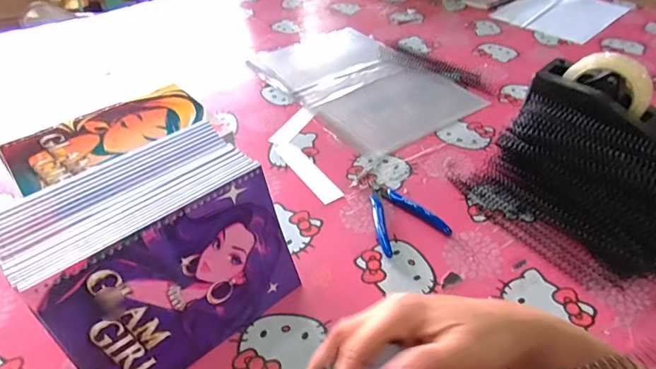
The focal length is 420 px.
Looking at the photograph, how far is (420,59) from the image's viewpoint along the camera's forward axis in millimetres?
823

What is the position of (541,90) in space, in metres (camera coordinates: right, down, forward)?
(0.285, -0.125, 0.559)

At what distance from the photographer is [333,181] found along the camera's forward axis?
0.564 m

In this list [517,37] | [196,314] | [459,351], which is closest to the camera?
[459,351]

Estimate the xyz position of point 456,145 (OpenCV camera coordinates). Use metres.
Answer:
(0.190, -0.057, 0.620)

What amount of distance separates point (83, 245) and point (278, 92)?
47.5cm

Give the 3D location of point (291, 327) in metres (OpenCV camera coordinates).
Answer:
(-0.036, 0.141, 0.410)

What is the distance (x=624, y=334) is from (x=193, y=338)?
0.404 m

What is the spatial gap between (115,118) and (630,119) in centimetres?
62.8

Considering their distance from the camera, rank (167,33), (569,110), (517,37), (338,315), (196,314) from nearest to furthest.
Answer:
1. (196,314)
2. (338,315)
3. (569,110)
4. (517,37)
5. (167,33)

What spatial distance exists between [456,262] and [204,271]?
26.7 cm

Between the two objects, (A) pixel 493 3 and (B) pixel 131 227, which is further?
(A) pixel 493 3

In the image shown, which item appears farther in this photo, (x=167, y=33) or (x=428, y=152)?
(x=167, y=33)

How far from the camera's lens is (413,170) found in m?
0.577

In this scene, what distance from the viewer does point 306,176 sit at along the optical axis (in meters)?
0.573

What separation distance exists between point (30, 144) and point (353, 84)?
1.624ft

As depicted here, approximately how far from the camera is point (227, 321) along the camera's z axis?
398mm

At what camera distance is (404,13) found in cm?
99.6

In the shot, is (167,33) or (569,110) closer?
(569,110)

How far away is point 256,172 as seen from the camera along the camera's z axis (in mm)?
378

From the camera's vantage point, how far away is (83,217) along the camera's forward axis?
33.4 cm

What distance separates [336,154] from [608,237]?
34.4 cm

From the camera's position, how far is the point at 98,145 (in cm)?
44.3
